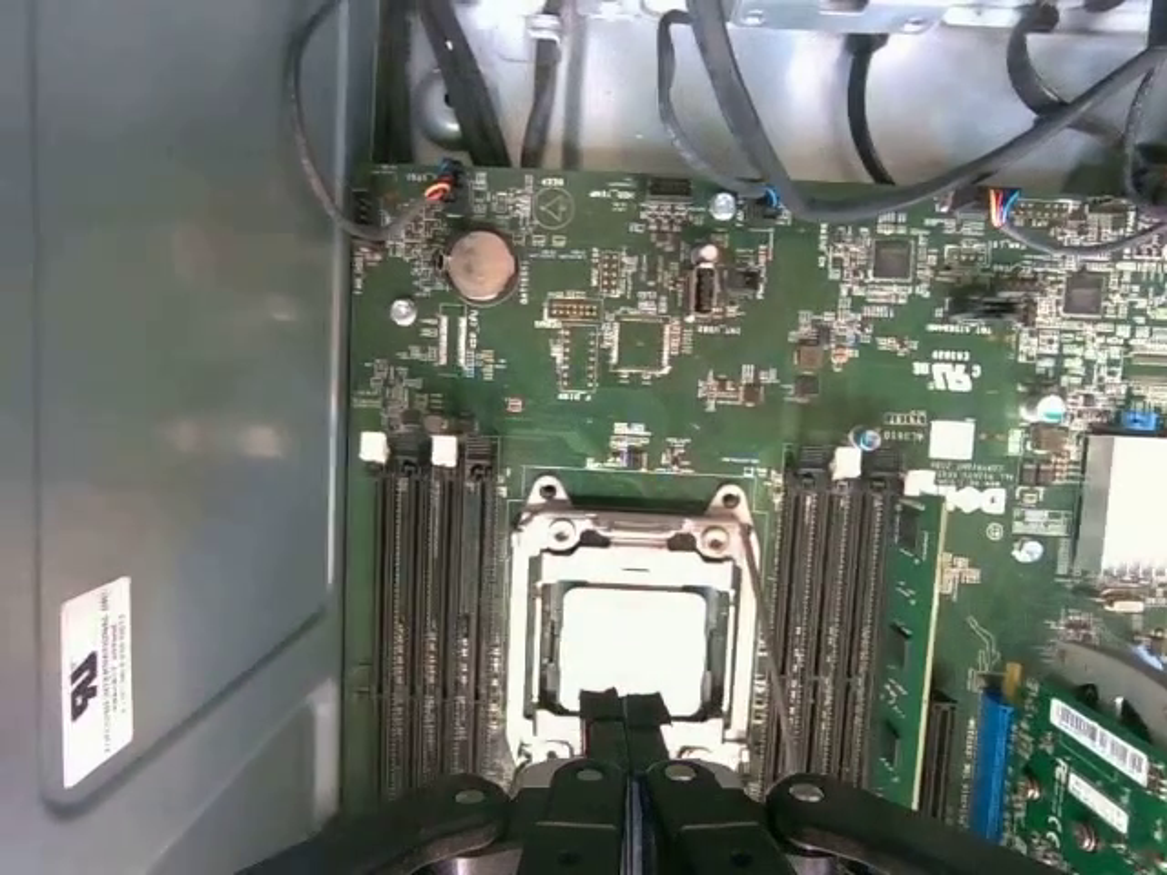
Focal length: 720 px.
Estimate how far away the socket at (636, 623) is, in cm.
22.9
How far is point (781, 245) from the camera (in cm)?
22.0
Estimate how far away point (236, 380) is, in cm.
16.2
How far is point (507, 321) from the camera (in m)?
0.22
